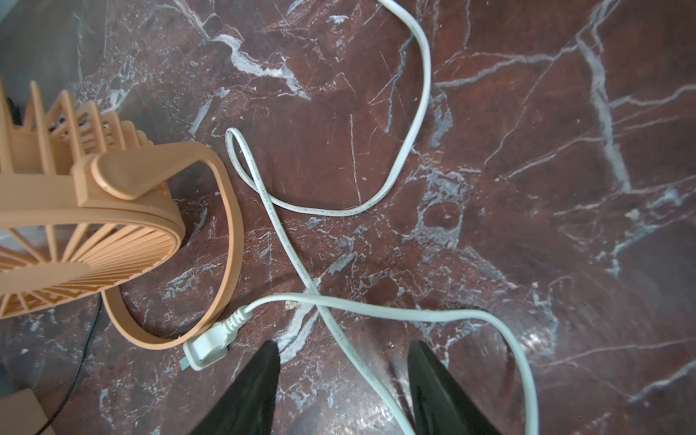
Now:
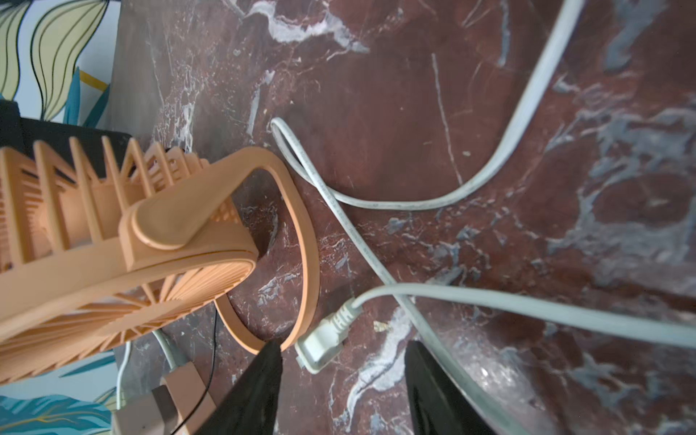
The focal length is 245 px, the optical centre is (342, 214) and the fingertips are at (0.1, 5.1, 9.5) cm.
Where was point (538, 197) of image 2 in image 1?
[399, 210]
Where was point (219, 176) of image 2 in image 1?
[172, 154]
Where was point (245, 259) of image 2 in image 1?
[176, 235]
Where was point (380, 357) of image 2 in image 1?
[287, 332]
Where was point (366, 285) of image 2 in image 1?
[283, 271]
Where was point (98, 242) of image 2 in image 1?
[52, 174]
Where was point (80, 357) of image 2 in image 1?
out of view
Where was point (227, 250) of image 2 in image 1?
[166, 219]
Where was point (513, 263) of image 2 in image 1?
[384, 250]
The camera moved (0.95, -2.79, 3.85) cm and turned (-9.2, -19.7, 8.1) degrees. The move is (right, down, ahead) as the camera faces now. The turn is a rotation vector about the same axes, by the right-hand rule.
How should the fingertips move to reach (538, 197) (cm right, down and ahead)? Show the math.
Match in image 1: (399, 210)
Lens distortion: small
Without the rotation = (399, 210) rotated by (9.2, 19.7, -8.1) degrees = (498, 150)
Shift in y = 150 - 197 = -47 px
Pixels from centre = 150 - 214 = -64 px
Depth = (focal length * move down - pixels from centre * move ahead) / shift = (245 * (-2.79) - (-64) * 3.85) / (-47) = (-683.55 - (-246.4)) / (-47) = -437.15 / (-47) = 9.3 cm
Right of the camera = (x - centre x) * depth / focal length = (538 - 342) * 9.3 / 245 = 7.4 cm
Down from the camera = (y - centre y) * depth / focal length = (197 - 214) * 9.3 / 245 = -0.6 cm
From the fingertips = (right, down, depth) - fingertips = (7.4, -0.6, 9.3) - (0.1, 5.1, 9.5) = (7.3, -5.7, -0.2) cm
Would the fingertips close on that exact spot? no
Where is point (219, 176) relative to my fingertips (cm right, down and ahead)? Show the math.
Match in image 1: (172, 154)
Lens distortion: small
Without the rotation = (172, 154) rotated by (9.2, 19.7, -8.1) degrees = (264, 140)
Shift in x = 264 - 219 = 45 px
Pixels from centre = 264 - 342 = -78 px
Depth = (focal length * move right - pixels from centre * move ahead) / shift = (245 * 0.95 - (-78) * 3.85) / 45 = (232.75 - (-300.3)) / 45 = 533.05 / 45 = 11.8 cm
Right of the camera = (x - centre x) * depth / focal length = (219 - 342) * 11.8 / 245 = -5.9 cm
Down from the camera = (y - centre y) * depth / focal length = (176 - 214) * 11.8 / 245 = -1.8 cm
From the fingertips = (right, down, depth) - fingertips = (-5.9, -1.8, 11.8) - (0.1, 5.1, 9.5) = (-6.0, -6.9, 2.3) cm
Would the fingertips close on that exact spot? no
